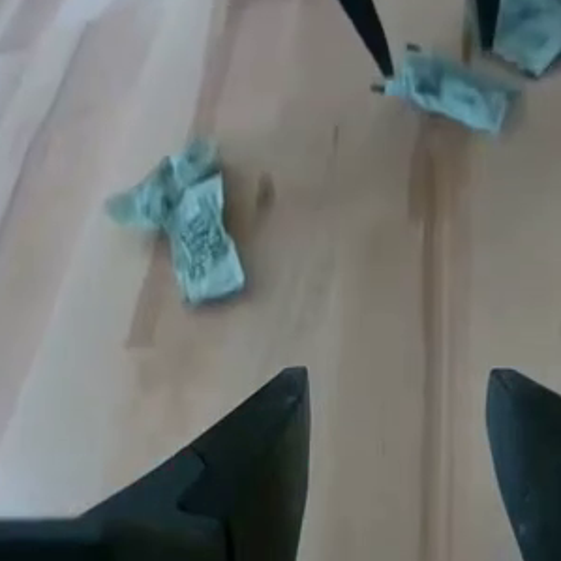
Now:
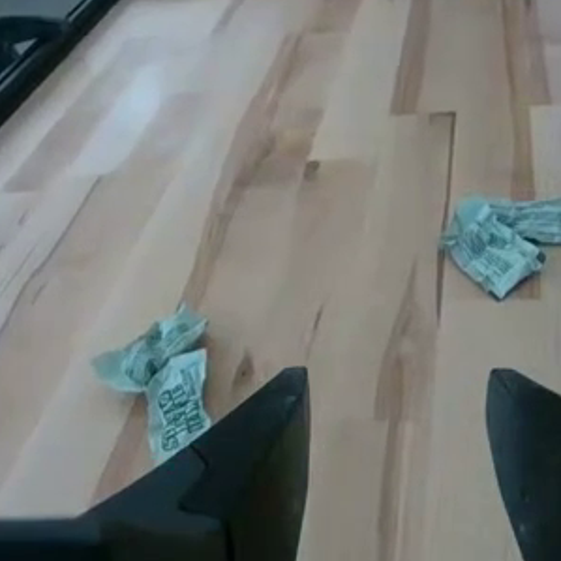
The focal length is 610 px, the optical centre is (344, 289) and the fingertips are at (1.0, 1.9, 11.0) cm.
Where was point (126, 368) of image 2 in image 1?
[142, 207]
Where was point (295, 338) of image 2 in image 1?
[316, 152]
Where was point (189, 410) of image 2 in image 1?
[212, 237]
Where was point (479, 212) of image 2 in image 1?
out of view
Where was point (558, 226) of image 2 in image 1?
out of view
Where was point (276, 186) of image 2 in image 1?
[276, 1]
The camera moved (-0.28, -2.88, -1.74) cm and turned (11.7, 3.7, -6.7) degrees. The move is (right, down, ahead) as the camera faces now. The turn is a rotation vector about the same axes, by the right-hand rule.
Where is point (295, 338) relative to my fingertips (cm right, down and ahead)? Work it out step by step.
In image 1: (316, 152)
Lens distortion: small
With the camera's turn undone = (316, 152) rotated by (-11.7, -3.7, 6.7) degrees = (286, 274)
Disparity in y = 274 - 338 = -64 px
Pixels from centre = 274 - 289 = -15 px
Depth = (focal length × move down - pixels from centre × move ahead) / disparity = (610 × (-2.88) - (-15) × (-1.74)) / (-64) = (-1756.8 - 26.1) / (-64) = -1782.9 / (-64) = 27.9 cm
Right of the camera = (x - centre x) × depth / focal length = (295 - 344) × 27.9 / 610 = -2.2 cm
Down from the camera = (y - centre y) × depth / focal length = (338 - 289) × 27.9 / 610 = 2.2 cm
From the fingertips = (right, down, depth) - fingertips = (-2.2, 2.2, 27.9) - (1.0, 1.9, 11.0) = (-3.2, 0.3, 16.9) cm
Would the fingertips close on that exact spot? no
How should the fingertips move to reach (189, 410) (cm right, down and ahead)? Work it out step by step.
In image 1: (212, 237)
Lens distortion: small
With the camera's turn undone = (212, 237) rotated by (-11.7, -3.7, 6.7) degrees = (170, 344)
Disparity in y = 344 - 410 = -66 px
Pixels from centre = 344 - 289 = 55 px
Depth = (focal length × move down - pixels from centre × move ahead) / disparity = (610 × (-2.88) - 55 × (-1.74)) / (-66) = (-1756.8 - (-95.7)) / (-66) = -1661.1 / (-66) = 25.2 cm
Right of the camera = (x - centre x) × depth / focal length = (189 - 344) × 25.2 / 610 = -6.4 cm
Down from the camera = (y - centre y) × depth / focal length = (410 - 289) × 25.2 / 610 = 5.0 cm
From the fingertips = (right, down, depth) - fingertips = (-6.4, 5.0, 25.2) - (1.0, 1.9, 11.0) = (-7.4, 3.1, 14.2) cm
Would the fingertips close on that exact spot? no
